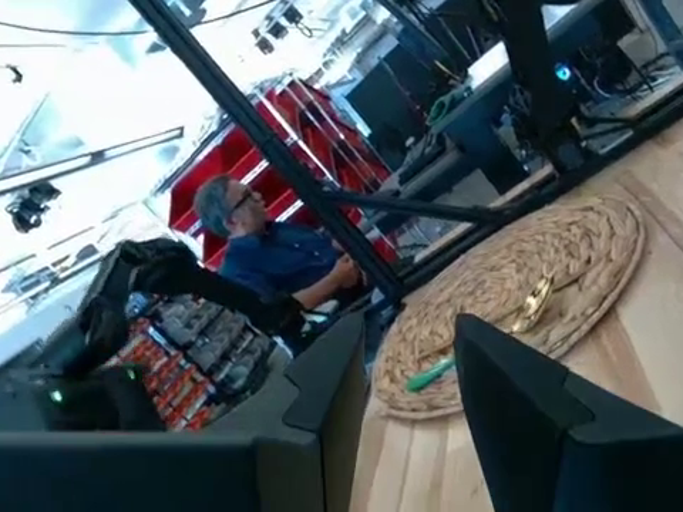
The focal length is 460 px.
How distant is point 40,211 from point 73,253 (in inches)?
16.18

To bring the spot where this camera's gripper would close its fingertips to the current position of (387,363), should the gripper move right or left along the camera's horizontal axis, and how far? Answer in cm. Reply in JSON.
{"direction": "right", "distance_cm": 4.4}

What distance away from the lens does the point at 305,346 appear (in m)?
0.930

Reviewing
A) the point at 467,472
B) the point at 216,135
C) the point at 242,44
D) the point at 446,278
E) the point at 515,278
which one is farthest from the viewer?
the point at 242,44

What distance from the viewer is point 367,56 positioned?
357.1 cm

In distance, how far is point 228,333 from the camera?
11.522 feet

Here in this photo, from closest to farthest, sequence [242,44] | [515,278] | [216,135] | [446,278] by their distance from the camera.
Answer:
[515,278], [446,278], [216,135], [242,44]

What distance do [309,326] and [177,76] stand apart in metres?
3.217

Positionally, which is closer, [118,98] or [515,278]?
[515,278]

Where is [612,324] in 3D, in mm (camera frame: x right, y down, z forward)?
(228, 58, 372)

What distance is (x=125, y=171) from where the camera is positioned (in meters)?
3.742

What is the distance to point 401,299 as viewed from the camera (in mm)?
805

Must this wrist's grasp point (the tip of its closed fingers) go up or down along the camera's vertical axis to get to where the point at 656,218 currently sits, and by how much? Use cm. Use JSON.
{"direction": "up", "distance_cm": 5.7}

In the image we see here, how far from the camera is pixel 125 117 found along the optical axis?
361.4 cm

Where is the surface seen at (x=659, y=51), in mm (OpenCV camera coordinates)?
(1822, -1169, 2504)

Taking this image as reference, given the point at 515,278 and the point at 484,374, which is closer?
the point at 484,374

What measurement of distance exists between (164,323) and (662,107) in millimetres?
3443

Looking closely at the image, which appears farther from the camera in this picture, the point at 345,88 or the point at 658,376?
the point at 345,88

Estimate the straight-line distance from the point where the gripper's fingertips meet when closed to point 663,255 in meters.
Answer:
0.392

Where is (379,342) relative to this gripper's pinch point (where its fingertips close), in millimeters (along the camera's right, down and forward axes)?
(45, 121, 640)

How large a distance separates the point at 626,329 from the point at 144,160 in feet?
12.773

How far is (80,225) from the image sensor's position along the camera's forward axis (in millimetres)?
3889

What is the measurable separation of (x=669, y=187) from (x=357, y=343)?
1.719 feet

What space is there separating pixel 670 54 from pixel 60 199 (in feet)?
14.147

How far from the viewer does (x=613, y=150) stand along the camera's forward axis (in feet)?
1.997

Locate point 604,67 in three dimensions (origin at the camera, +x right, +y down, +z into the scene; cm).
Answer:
(167.9, -120.5, 282.3)

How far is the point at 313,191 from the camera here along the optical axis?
2.521ft
